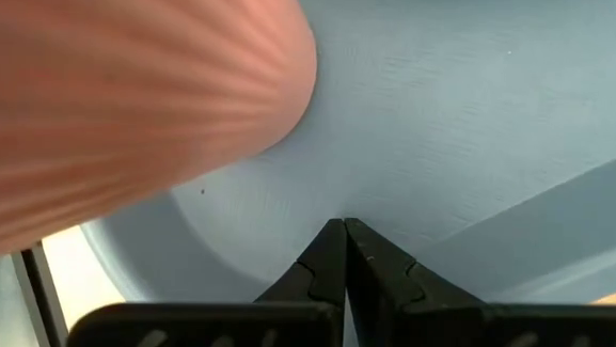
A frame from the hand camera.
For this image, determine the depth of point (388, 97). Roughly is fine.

About 10 centimeters.

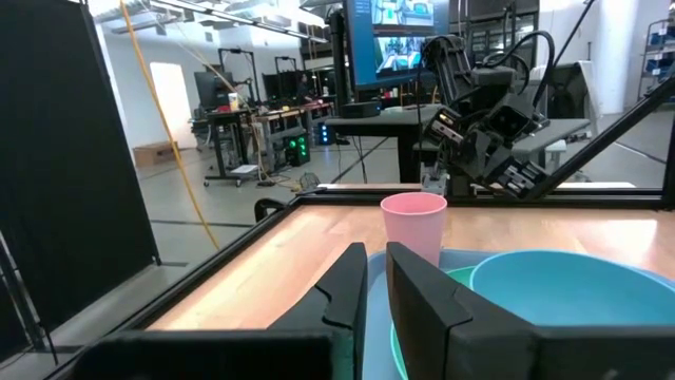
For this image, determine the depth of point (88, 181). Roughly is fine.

About 204 centimeters.

